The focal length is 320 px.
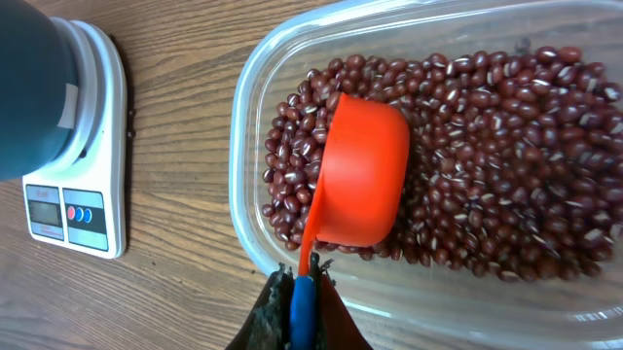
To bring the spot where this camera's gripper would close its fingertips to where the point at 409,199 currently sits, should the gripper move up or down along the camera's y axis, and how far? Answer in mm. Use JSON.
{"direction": "up", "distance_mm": 23}

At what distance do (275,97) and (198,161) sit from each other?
5.04 inches

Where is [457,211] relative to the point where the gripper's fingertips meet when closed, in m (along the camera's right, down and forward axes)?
(0.061, -0.019, 0.034)

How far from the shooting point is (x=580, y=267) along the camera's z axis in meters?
0.110

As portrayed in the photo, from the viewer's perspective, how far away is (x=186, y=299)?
0.842ft

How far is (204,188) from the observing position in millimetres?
249

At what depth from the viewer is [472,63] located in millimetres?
129

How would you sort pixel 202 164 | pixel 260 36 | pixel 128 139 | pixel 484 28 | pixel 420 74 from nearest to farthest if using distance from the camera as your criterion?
pixel 420 74
pixel 484 28
pixel 260 36
pixel 202 164
pixel 128 139

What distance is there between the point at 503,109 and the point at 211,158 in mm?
196

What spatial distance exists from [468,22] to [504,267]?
123mm

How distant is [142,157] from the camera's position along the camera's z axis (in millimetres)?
284

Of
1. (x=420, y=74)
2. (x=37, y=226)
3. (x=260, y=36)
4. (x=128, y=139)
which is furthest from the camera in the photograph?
(x=37, y=226)

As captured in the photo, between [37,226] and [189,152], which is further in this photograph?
[37,226]

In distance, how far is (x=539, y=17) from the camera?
0.149 m

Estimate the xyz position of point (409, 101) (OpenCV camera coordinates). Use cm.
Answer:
(4.5, -3.2, 14.0)

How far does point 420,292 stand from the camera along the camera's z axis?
17.4cm

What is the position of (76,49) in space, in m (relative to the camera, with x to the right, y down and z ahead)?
(-0.193, -0.103, 0.259)

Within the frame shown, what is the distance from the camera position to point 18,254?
0.390 meters

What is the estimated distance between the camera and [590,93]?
0.112 m

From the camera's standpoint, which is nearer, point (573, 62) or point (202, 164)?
point (573, 62)

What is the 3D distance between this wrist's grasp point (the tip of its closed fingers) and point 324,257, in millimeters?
107

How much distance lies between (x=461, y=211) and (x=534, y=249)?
28 millimetres

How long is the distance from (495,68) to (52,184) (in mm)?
383

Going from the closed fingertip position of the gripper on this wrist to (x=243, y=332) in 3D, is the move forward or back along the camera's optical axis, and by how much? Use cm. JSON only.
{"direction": "back", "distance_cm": 3.5}

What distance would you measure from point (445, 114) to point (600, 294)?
10.7 cm

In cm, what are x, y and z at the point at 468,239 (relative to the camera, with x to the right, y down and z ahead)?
(6.5, 2.7, 12.7)

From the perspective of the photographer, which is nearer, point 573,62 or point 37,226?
point 573,62
